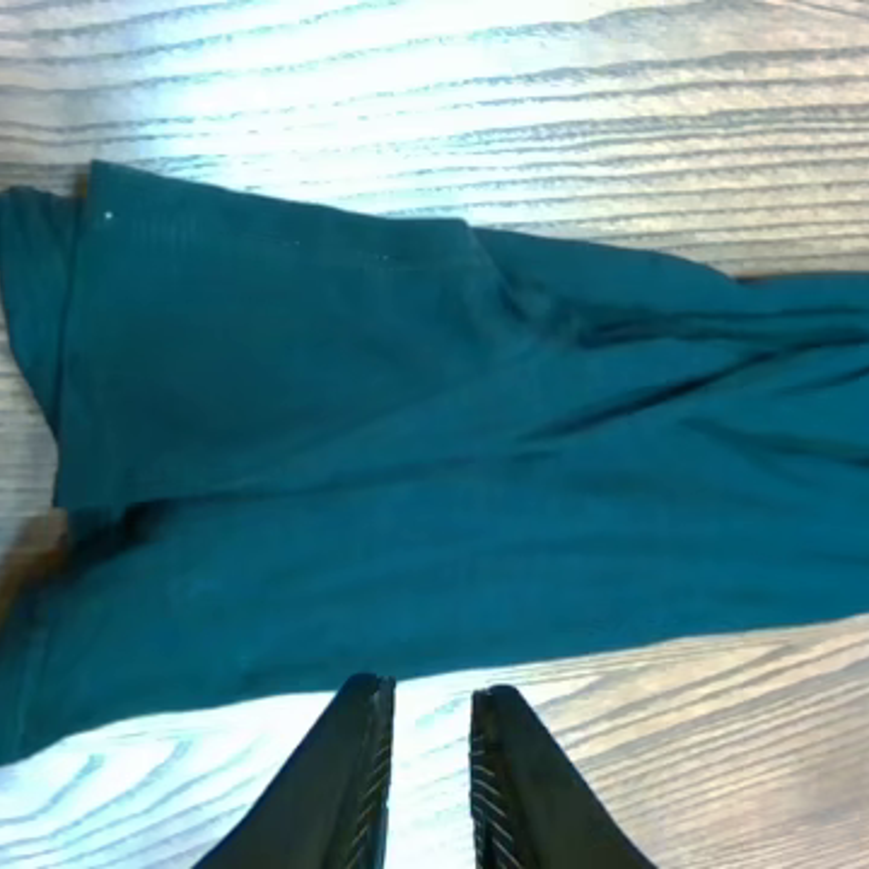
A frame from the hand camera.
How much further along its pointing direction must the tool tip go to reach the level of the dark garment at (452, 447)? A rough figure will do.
0.18 m.

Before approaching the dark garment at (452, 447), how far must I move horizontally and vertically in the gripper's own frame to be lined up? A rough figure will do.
0.01 m right, then 0.06 m down.

